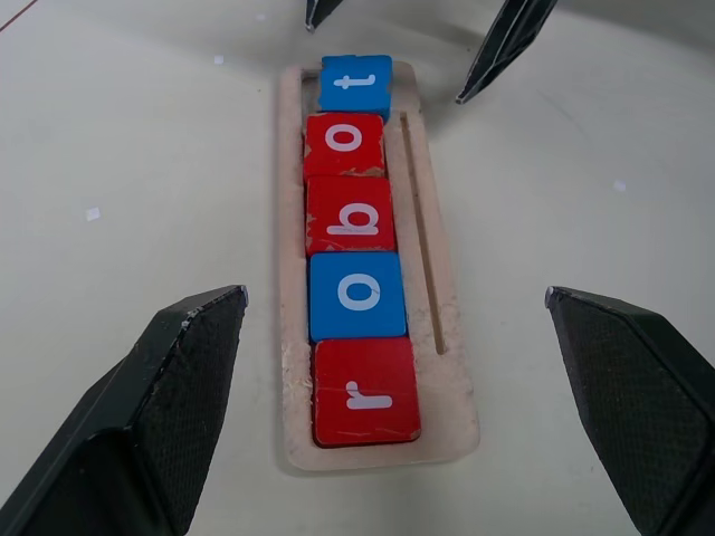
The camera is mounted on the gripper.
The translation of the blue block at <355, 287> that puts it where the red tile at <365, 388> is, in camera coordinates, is 3 mm to the right, 29 mm down and 14 mm back.
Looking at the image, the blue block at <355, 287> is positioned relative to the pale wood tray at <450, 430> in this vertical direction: up.
